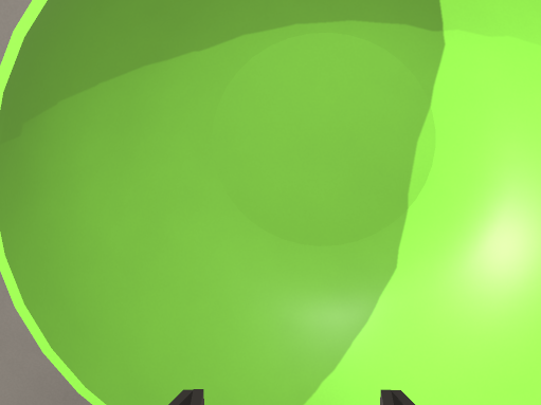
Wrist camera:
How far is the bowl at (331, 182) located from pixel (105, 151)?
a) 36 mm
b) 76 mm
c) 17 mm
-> b)
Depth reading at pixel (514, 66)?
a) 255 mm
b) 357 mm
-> a)
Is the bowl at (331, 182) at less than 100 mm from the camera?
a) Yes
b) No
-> b)
